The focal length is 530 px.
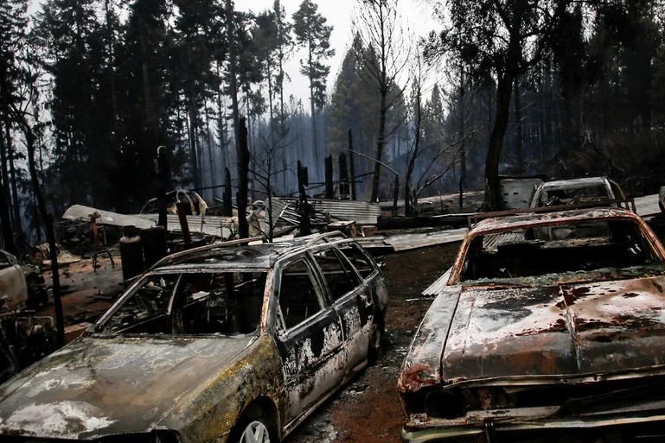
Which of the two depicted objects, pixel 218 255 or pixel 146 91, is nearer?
pixel 218 255

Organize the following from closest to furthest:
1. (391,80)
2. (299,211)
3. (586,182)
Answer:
(586,182), (299,211), (391,80)

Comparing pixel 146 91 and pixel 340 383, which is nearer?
pixel 340 383

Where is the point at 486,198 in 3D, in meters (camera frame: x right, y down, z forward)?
(5.18, -0.78, 17.50)

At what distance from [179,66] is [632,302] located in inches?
1364

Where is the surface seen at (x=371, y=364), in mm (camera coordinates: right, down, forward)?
(410, 1493, 5465)

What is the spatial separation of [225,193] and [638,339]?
16.1 m

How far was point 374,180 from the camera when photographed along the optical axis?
21716 mm

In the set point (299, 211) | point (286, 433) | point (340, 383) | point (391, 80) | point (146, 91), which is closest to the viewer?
point (286, 433)

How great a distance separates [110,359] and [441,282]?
5.66 m

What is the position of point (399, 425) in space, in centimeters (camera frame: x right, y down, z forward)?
(53, 161, 411)

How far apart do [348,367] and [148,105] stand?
28.2 metres

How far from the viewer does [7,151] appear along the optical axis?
3117 cm

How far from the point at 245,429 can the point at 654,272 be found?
3054 millimetres

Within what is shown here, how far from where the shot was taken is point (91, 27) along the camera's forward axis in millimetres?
35274

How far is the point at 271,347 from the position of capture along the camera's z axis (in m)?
3.87

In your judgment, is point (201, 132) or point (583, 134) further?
point (201, 132)

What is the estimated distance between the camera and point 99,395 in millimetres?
3332

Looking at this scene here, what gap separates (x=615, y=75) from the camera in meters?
40.7

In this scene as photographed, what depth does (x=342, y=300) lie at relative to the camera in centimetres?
494

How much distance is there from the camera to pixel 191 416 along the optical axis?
3.04m

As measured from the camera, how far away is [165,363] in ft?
11.9

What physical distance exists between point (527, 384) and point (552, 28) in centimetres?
1667
